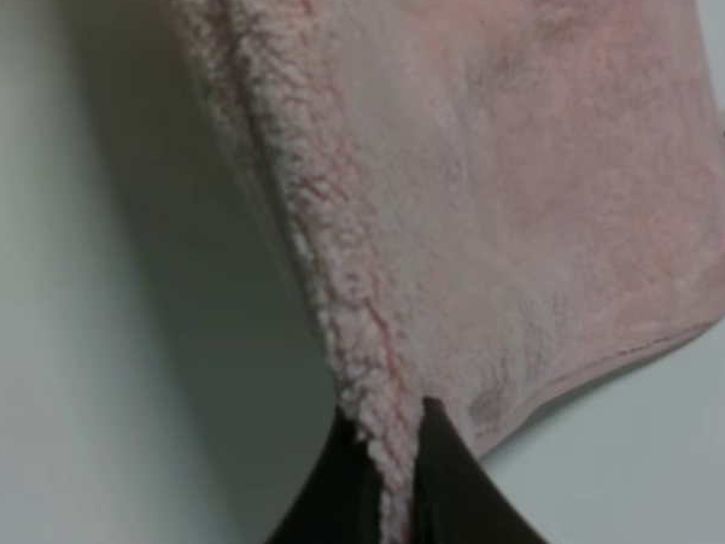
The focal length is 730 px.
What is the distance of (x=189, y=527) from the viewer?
0.201 meters

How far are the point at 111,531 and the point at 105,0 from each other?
14.5 cm

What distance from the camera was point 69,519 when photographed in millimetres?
192

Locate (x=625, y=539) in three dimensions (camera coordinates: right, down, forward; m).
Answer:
(0.107, 0.109, 0.302)

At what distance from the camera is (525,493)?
287mm

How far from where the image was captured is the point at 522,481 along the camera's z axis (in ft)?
0.940

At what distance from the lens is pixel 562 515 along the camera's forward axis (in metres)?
0.293

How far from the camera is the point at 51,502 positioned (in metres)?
0.191

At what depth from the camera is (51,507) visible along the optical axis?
19.1cm

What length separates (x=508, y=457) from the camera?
28.5 cm

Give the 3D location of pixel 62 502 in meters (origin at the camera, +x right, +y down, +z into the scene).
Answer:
(-0.077, 0.059, 0.192)

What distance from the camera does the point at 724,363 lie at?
31.9 cm

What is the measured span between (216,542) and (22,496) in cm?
5.2

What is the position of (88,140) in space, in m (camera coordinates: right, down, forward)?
(-0.075, -0.036, 0.203)

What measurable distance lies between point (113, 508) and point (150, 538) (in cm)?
1.3
